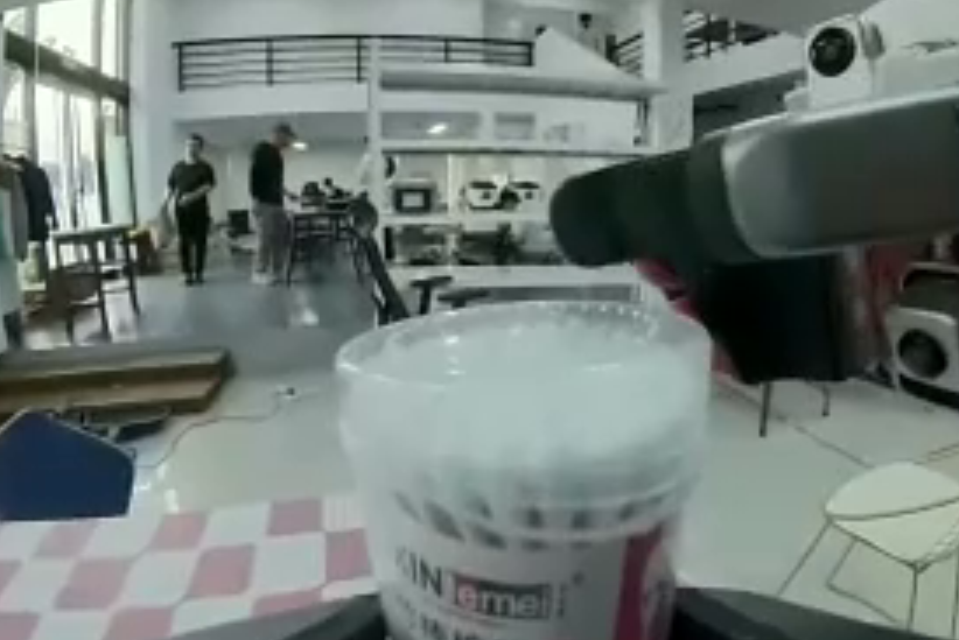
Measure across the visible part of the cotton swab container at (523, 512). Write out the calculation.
True span ≈ 4.5 cm
Opposite edges: (371, 560), (678, 536)
Apparent span = √((678 - 371)² + (560 - 536)²) = 308 px
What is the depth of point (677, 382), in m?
0.069
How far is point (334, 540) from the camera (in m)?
0.532
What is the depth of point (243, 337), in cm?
348.3
